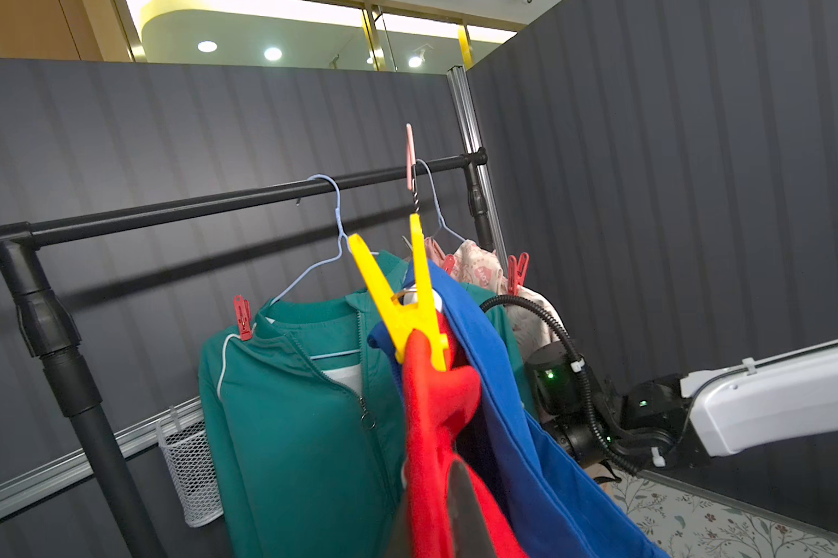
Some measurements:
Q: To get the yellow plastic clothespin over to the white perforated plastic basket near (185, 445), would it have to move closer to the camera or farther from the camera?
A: farther
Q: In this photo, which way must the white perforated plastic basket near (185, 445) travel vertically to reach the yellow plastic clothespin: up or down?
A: up
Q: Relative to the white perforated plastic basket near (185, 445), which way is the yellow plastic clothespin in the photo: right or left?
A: right
